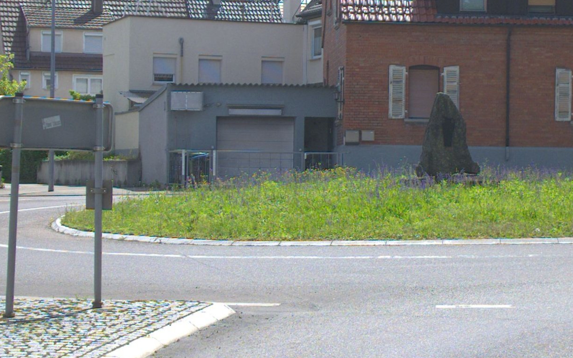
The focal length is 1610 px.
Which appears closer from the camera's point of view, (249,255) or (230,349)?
(230,349)

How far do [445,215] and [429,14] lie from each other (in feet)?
72.7

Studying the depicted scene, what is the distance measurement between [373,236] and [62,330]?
11119 millimetres

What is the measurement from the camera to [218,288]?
16286 millimetres

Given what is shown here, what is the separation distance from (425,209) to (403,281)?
757cm

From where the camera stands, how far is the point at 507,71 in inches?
1809

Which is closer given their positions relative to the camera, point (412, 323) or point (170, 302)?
point (412, 323)

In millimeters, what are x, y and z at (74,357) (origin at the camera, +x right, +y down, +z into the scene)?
(-1379, 1152, 10454)

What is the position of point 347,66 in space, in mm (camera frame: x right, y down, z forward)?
(1874, -3456, 49550)

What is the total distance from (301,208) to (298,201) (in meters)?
1.09

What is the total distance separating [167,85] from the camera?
5770 cm

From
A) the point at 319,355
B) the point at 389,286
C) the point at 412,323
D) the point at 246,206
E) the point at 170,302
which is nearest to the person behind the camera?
the point at 319,355

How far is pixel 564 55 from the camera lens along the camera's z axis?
1813 inches

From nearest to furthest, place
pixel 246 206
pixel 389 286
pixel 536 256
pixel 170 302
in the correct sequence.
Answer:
pixel 170 302 < pixel 389 286 < pixel 536 256 < pixel 246 206

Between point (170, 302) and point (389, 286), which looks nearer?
point (170, 302)

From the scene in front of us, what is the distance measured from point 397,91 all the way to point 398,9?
2.33 m

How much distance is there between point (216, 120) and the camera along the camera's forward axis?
47.9 metres

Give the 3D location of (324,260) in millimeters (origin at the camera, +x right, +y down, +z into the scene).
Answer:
(464, 985, 19532)

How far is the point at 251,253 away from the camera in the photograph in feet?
68.6

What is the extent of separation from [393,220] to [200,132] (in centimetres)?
2432

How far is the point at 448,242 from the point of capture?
2182cm

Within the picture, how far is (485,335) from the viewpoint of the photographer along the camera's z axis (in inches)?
469

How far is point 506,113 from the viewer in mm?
45935
